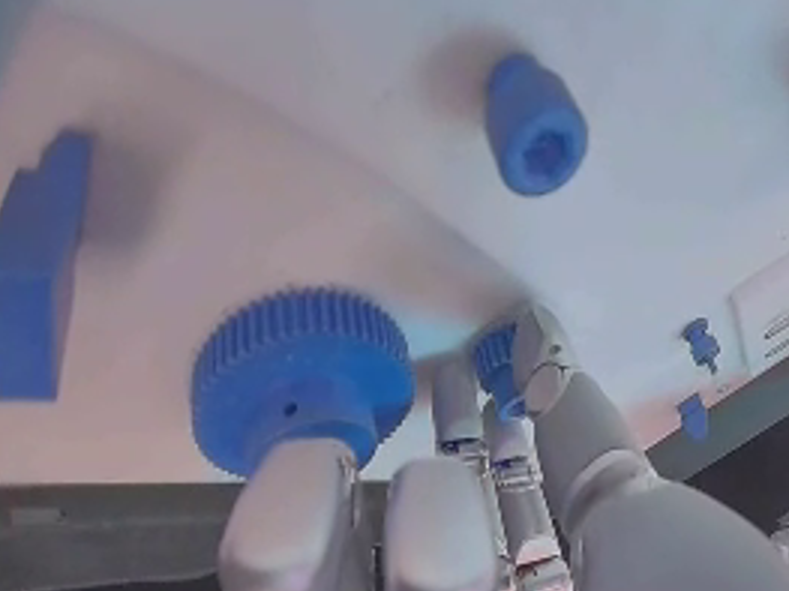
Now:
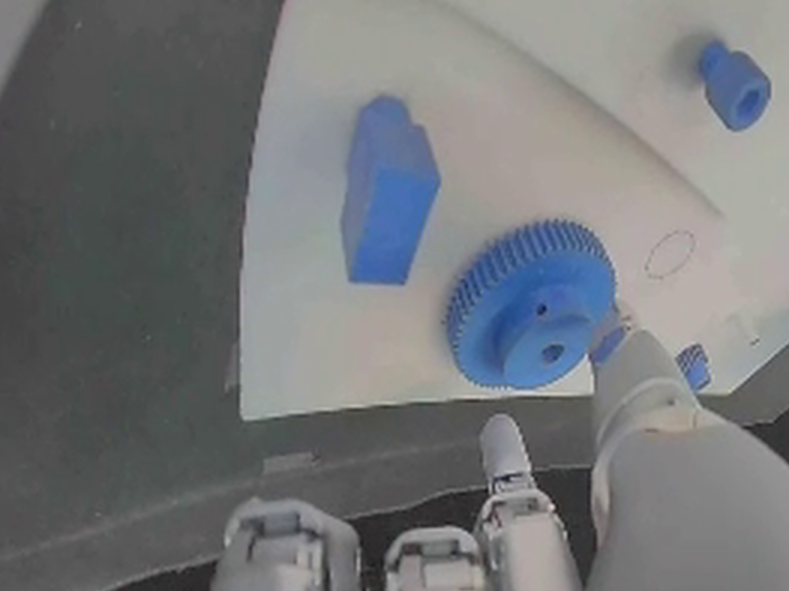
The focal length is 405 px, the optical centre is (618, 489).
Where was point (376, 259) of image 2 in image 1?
moved
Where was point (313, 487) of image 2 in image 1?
[71, 549]
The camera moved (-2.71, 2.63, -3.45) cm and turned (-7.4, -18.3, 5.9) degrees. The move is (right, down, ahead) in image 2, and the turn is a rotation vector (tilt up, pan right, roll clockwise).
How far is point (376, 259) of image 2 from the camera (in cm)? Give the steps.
In image 1: it moved, so can't triangulate
Estimated depth ≈ 6.5 cm
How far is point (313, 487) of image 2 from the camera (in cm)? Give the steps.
In image 1: (71, 549)
Lens distortion: too large to triangulate
Estimated depth ≈ 16.4 cm
